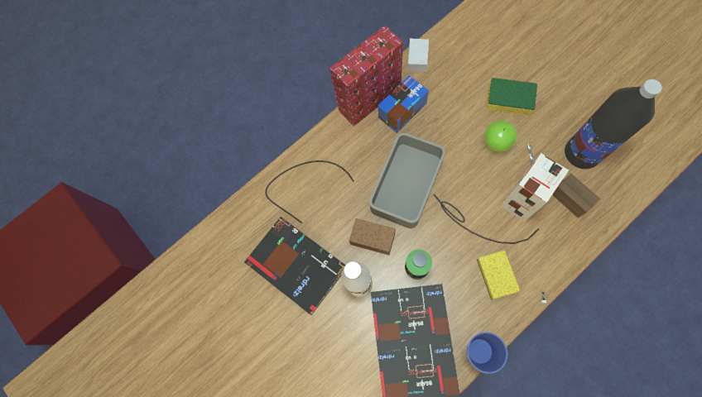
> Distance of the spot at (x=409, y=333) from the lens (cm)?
101.0
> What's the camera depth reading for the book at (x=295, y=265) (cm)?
108.0
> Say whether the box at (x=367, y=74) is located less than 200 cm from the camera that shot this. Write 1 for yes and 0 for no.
1
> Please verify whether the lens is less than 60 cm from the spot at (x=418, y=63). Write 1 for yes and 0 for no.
0
